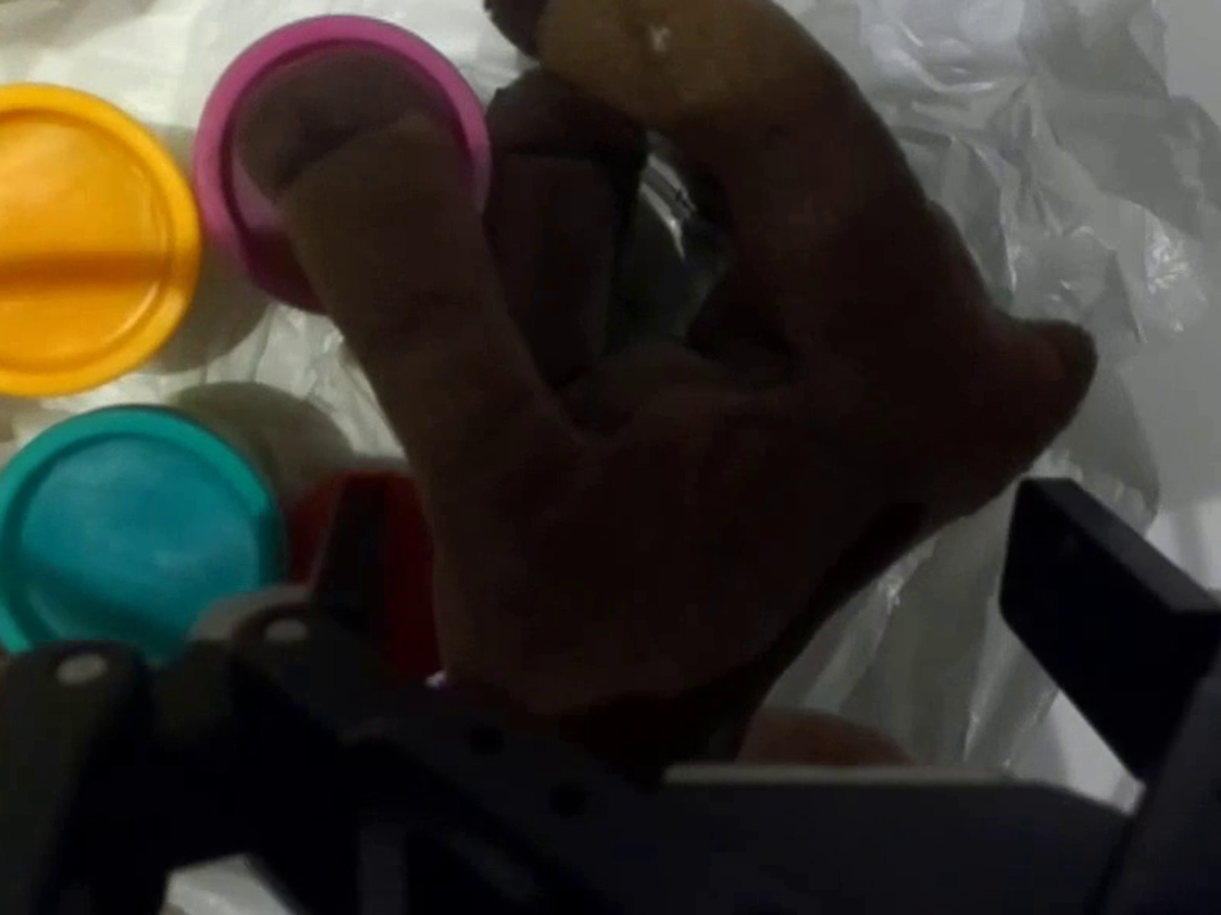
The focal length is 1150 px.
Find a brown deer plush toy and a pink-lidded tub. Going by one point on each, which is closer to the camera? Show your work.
Brown deer plush toy: at (681, 487), depth ≈ 16.1 cm
Pink-lidded tub: at (238, 214), depth ≈ 19.0 cm
Comparison: 16.1 < 19.0
Closer: brown deer plush toy
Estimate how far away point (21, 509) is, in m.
0.187
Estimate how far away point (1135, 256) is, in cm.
23.2
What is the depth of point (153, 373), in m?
0.239
